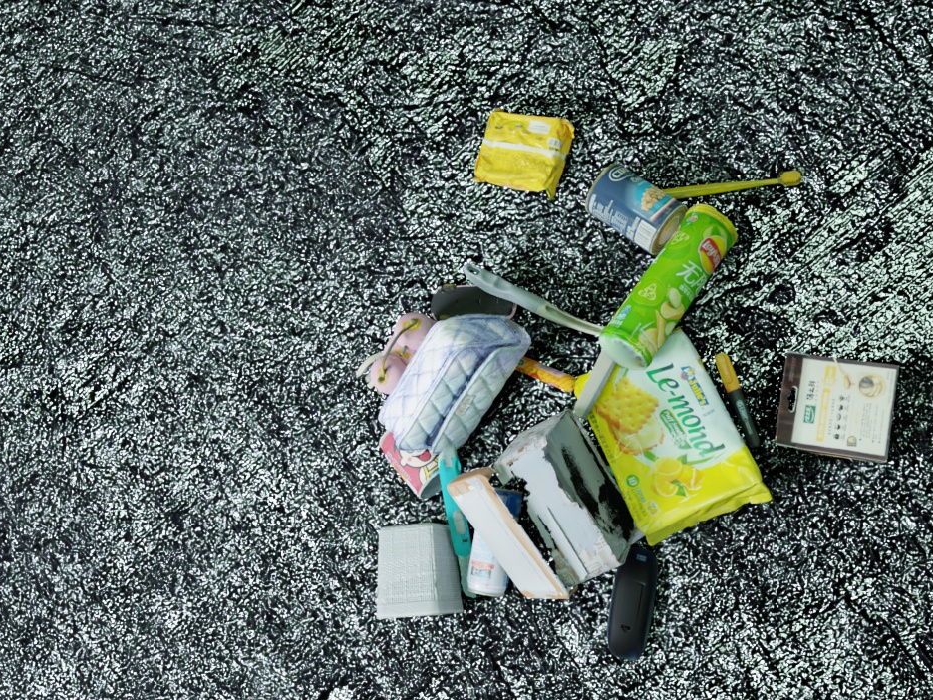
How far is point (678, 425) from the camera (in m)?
1.080
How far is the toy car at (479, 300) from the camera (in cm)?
124.2
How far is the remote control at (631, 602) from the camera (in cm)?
111.9
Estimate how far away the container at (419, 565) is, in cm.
117.5
